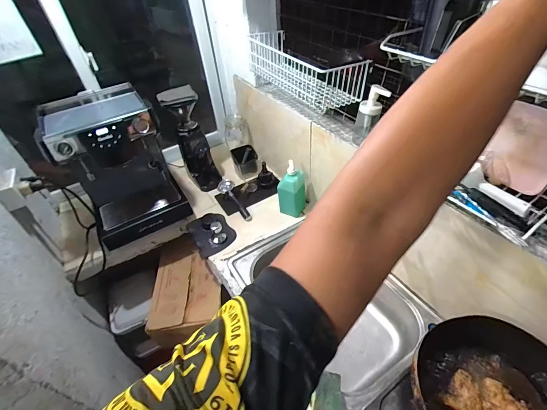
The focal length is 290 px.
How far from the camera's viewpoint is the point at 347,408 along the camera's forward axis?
67.9cm

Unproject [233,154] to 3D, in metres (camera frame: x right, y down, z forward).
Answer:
(-0.196, -0.246, 1.404)

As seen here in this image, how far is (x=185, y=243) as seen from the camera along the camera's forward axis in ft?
4.222

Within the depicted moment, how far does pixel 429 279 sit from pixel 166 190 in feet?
3.355

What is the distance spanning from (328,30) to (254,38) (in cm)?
29.9

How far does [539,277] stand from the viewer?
560mm

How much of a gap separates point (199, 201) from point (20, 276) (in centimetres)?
67.6

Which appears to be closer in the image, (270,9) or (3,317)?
(3,317)

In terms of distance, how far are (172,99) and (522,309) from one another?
1327 millimetres

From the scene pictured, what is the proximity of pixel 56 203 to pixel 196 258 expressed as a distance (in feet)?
2.343

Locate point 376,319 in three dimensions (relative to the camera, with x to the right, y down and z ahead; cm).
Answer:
(35.1, 39.1, 98.1)

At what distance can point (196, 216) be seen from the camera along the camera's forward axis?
123.8cm

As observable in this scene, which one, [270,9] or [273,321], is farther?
[270,9]

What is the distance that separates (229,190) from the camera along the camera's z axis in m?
1.284

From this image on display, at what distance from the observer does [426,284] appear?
0.849m

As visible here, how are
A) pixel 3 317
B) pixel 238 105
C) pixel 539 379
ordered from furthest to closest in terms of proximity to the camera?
pixel 238 105, pixel 3 317, pixel 539 379

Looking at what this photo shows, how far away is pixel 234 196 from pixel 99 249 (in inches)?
22.57

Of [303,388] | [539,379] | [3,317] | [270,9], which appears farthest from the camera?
[270,9]

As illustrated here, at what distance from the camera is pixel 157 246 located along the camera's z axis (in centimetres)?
125.8

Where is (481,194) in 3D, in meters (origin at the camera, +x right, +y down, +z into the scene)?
(0.385, -0.019, 0.536)

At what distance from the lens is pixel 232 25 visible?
1.262 meters

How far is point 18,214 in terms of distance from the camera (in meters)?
0.944

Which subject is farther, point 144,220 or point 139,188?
point 139,188
